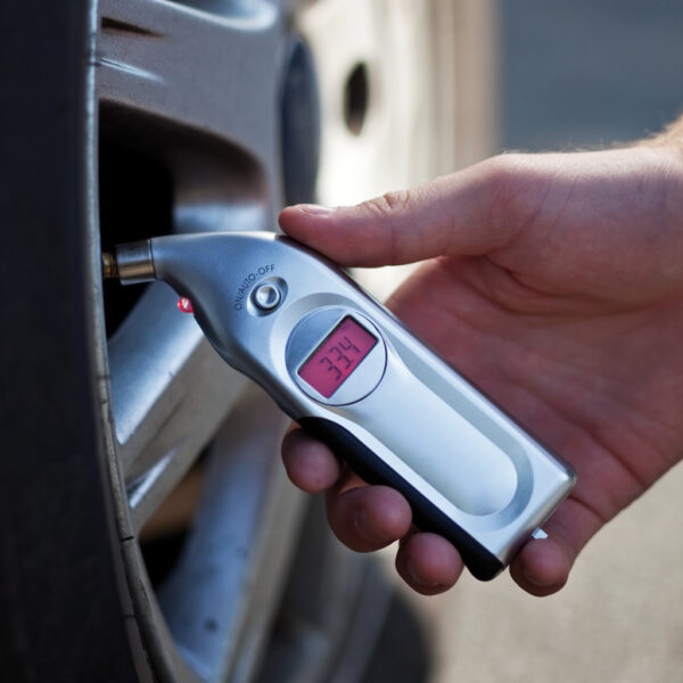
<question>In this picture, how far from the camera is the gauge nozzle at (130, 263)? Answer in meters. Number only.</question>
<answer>0.41</answer>
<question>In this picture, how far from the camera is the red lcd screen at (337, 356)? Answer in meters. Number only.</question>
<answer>0.42</answer>
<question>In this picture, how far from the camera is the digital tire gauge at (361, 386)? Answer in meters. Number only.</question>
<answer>0.42</answer>
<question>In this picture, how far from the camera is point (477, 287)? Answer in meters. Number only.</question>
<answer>0.51</answer>
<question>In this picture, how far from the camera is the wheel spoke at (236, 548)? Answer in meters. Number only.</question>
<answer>0.53</answer>
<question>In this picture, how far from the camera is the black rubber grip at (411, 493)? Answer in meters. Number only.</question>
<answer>0.42</answer>
